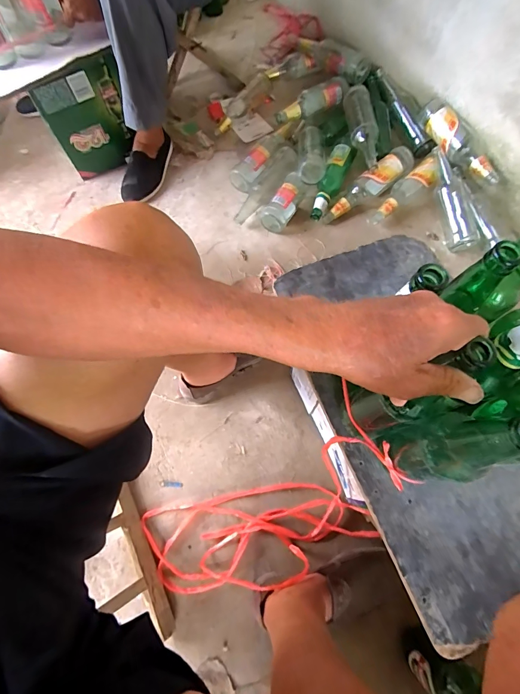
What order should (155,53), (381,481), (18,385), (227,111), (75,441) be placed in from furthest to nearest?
(227,111)
(155,53)
(381,481)
(75,441)
(18,385)

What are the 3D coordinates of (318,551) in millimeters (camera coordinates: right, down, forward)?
(110, 381, 647)

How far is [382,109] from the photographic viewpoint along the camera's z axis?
99.9 centimetres

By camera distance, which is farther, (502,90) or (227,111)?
(227,111)

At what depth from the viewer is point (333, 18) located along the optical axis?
4.037ft

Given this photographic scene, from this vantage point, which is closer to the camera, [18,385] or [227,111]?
[18,385]

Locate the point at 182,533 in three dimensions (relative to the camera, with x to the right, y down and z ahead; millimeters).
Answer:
(-149, 356, 663)

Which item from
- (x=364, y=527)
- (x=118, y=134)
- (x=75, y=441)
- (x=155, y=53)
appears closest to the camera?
(x=75, y=441)

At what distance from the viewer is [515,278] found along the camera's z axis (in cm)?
37.5

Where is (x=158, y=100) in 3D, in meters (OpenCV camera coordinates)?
(-0.250, -0.605, 0.850)

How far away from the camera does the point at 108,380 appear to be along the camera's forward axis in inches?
12.30

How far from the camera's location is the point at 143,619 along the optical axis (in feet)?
1.265

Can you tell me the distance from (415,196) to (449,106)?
21.2cm

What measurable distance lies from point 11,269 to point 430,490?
52.9 centimetres

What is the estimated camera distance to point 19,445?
29.8 centimetres

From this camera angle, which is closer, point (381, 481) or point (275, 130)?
point (381, 481)

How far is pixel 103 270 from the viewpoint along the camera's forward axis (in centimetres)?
21.4

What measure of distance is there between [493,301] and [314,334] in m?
0.287

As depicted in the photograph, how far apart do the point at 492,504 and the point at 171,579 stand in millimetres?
549

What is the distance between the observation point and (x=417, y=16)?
895 mm

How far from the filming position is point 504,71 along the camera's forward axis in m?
0.763

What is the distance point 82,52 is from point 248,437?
996 millimetres

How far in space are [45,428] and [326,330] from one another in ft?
0.847
